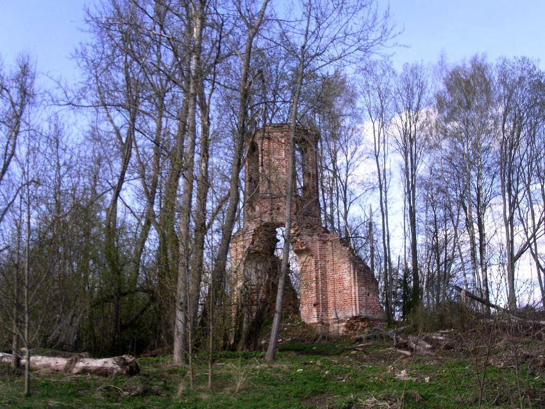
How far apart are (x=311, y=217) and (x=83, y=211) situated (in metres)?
7.48

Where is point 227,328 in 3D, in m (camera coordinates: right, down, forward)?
(-0.94, 2.59, 12.09)

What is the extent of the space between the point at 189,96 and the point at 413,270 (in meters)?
15.2

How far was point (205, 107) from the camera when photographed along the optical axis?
1251cm

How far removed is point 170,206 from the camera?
34.6ft

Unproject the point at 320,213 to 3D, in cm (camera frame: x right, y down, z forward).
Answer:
(156, 28, 1869)

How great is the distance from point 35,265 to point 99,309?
15.2ft

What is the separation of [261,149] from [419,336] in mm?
6412

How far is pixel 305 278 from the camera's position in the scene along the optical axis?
58.5ft

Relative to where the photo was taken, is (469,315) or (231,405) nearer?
(231,405)

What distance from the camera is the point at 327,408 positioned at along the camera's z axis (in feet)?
26.3

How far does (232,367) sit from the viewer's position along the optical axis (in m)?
10.2

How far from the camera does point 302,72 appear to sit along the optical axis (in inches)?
507

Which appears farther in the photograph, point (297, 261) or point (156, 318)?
point (297, 261)

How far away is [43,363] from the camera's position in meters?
9.39

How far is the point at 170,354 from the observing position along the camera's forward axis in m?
12.2

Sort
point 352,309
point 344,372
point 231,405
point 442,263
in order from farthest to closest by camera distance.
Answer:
point 442,263
point 352,309
point 344,372
point 231,405

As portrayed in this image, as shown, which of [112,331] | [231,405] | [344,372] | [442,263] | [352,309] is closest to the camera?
[231,405]

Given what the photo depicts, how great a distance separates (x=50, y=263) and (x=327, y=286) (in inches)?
404

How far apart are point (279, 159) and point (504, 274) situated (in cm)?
980

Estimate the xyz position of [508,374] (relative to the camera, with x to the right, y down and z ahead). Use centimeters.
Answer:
(375, 269, 920)

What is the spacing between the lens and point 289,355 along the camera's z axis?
12.9 m

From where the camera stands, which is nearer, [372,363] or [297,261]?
[372,363]
